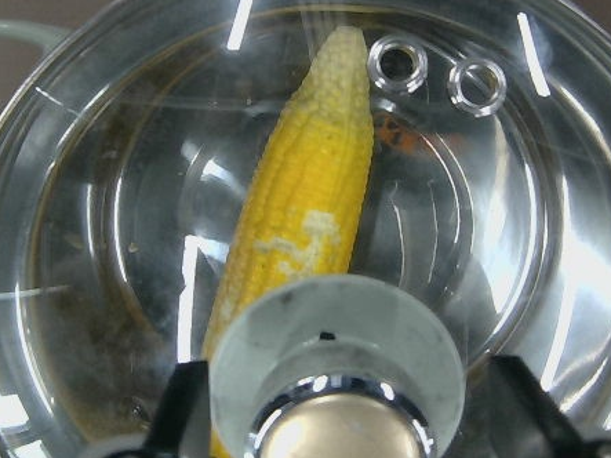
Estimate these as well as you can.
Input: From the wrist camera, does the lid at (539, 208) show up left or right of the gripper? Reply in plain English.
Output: To center on the lid at (539, 208), the arm must translate right.
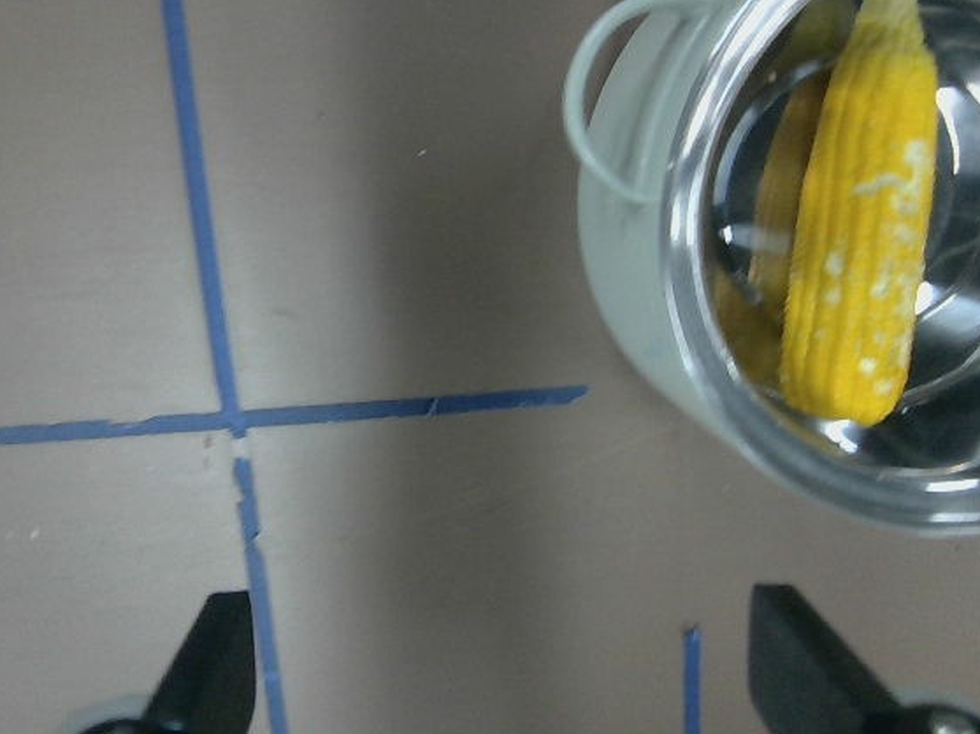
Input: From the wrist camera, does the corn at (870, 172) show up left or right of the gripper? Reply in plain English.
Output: To center on the corn at (870, 172), the arm must translate right.
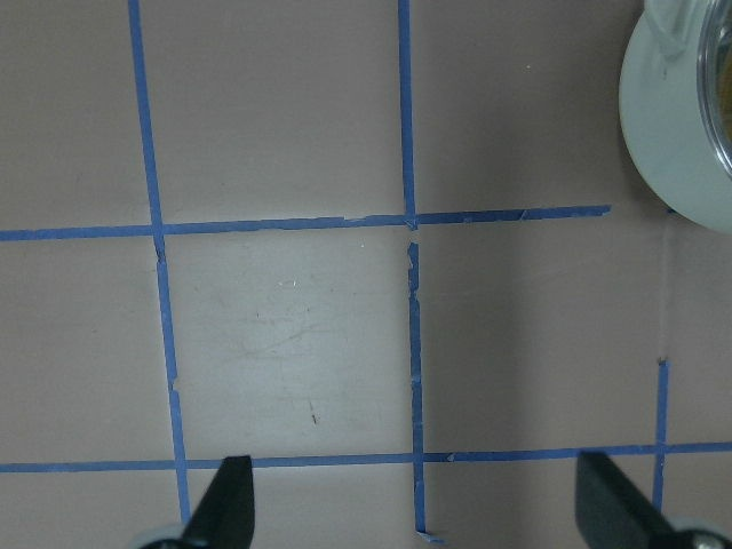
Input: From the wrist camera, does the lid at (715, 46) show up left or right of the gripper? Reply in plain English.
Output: To center on the lid at (715, 46), the arm must translate right.
